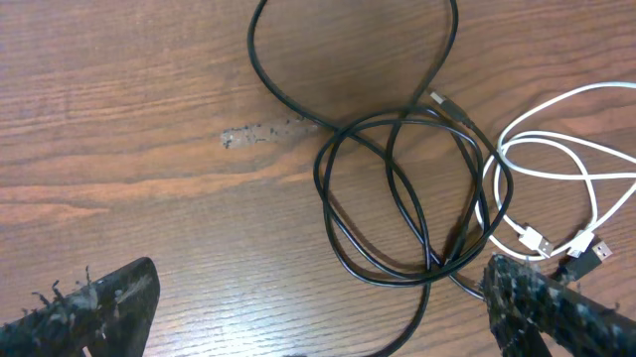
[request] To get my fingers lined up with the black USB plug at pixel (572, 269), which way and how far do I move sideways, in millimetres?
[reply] 203 mm to the right.
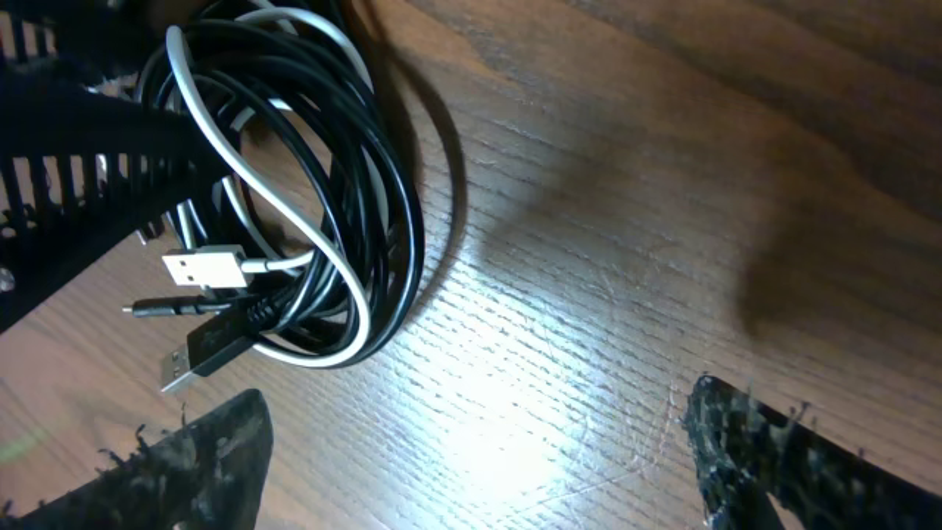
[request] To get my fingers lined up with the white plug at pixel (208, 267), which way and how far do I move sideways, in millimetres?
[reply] 82 mm to the left.
